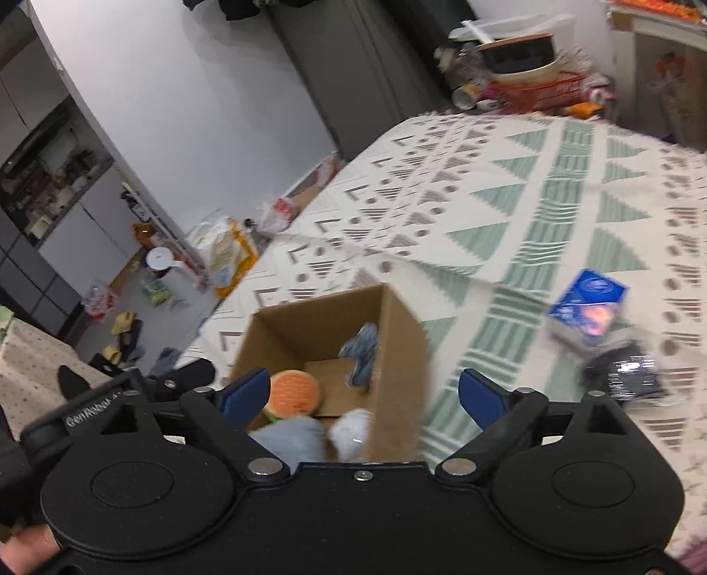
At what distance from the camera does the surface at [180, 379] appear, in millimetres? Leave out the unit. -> 149
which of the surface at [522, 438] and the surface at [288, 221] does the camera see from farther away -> surface at [288, 221]
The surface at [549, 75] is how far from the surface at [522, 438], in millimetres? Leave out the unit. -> 637
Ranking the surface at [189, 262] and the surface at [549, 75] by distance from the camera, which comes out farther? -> surface at [189, 262]
